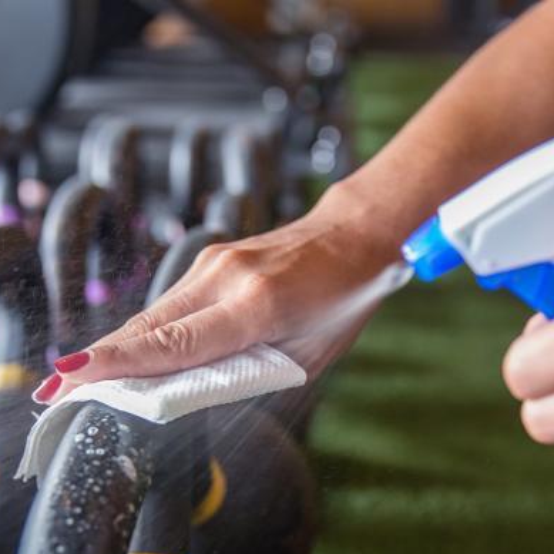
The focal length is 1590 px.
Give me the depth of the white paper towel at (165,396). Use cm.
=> Maybe 74cm.
